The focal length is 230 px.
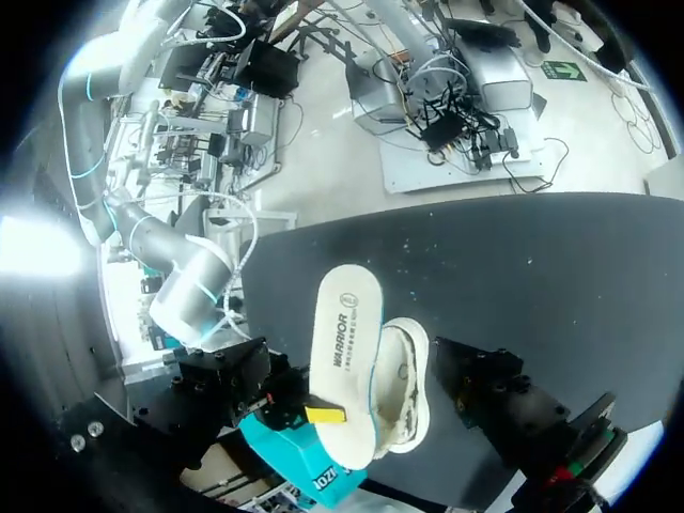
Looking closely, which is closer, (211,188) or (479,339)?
(479,339)

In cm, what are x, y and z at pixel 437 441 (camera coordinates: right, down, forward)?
(15.7, 32.5, 29.7)

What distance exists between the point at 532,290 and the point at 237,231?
2547mm

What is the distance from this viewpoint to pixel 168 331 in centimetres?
26.3

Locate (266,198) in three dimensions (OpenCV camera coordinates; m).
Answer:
(-0.751, -0.589, 1.818)

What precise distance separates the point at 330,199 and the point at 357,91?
702 millimetres

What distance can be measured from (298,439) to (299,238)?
406 millimetres

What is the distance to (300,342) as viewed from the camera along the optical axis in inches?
19.43

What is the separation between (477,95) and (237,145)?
2.063m

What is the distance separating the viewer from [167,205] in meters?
2.862

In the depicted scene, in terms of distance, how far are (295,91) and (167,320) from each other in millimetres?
2086

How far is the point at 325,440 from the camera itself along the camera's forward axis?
0.213m

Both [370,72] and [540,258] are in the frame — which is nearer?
[540,258]

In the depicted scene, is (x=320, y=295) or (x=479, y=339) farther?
(x=479, y=339)

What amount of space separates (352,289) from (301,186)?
149.9 centimetres

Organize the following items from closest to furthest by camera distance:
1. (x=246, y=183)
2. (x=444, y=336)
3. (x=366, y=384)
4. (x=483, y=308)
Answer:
1. (x=366, y=384)
2. (x=483, y=308)
3. (x=444, y=336)
4. (x=246, y=183)

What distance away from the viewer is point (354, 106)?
821mm

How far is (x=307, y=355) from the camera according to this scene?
48.6cm

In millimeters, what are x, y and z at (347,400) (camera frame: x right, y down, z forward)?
(-4, 130, 189)

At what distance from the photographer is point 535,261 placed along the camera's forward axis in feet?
0.675

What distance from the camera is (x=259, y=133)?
1475mm

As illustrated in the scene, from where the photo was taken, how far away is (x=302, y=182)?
150.8cm

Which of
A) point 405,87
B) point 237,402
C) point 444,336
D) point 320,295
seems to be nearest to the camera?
point 237,402
